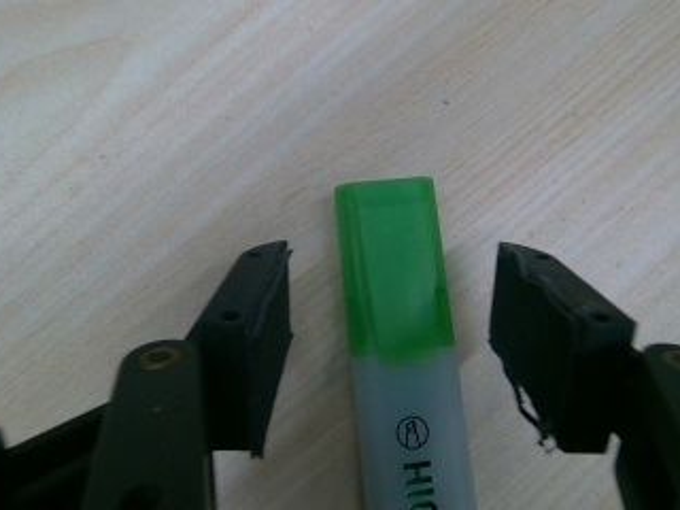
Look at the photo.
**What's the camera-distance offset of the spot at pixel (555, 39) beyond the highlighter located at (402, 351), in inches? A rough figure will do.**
Taking the highlighter located at (402, 351) as the reference, the spot at pixel (555, 39) is farther away by 1 in.

